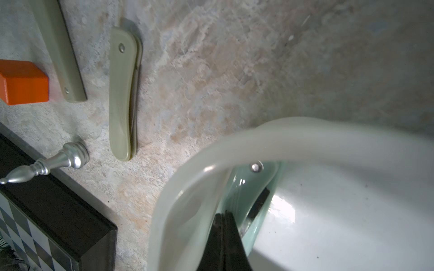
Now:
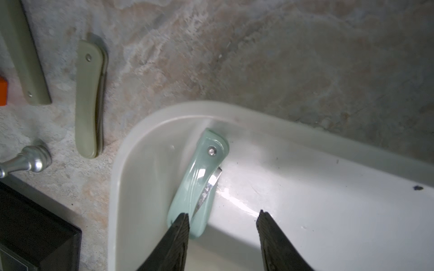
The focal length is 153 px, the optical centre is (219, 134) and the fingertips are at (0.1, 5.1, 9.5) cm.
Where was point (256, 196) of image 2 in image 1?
[324, 229]
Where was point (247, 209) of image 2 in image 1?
[307, 241]
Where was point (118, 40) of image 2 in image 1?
[154, 24]
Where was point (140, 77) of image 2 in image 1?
[179, 70]
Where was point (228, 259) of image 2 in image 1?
out of view
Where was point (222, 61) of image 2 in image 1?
[293, 44]
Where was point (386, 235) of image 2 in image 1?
out of view
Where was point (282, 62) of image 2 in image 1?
[400, 43]
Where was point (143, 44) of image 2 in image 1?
[183, 28]
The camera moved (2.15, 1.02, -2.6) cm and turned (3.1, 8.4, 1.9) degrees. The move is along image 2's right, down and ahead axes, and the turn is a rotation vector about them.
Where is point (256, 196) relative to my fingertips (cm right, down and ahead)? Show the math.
Match in image 1: (324, 229)
Lens distortion: small
Without the rotation = (324, 229) rotated by (-3.1, -8.4, -1.9) degrees = (300, 229)
Parallax in x = 300 - 256 = 44 px
Pixels from centre = 300 - 219 = 81 px
Depth = (focal length * move right - pixels from centre * move ahead) / parallax = (153 * 2.15 - 81 * (-2.6)) / 44 = (328.95 - (-210.6)) / 44 = 539.55 / 44 = 12.3 cm
Right of the camera: about 2.9 cm
Down from the camera: about 4.7 cm
From the fingertips = (right, down, depth) - fingertips = (2.9, 4.7, 12.3) - (0.1, 5.1, 9.5) = (2.8, -0.4, 2.8) cm
Between the fingers? no
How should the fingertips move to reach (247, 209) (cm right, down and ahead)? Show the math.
Match in image 1: (307, 241)
Lens distortion: small
Without the rotation = (307, 241) rotated by (-3.1, -8.4, -1.9) degrees = (285, 243)
Parallax in x = 285 - 247 = 38 px
Pixels from centre = 285 - 219 = 66 px
Depth = (focal length * move right - pixels from centre * move ahead) / parallax = (153 * 2.15 - 66 * (-2.6)) / 38 = (328.95 - (-171.6)) / 38 = 500.55 / 38 = 13.2 cm
Right of the camera: about 2.3 cm
Down from the camera: about 6.1 cm
From the fingertips = (right, down, depth) - fingertips = (2.3, 6.1, 13.2) - (0.1, 5.1, 9.5) = (2.2, 1.0, 3.7) cm
Between the fingers? no
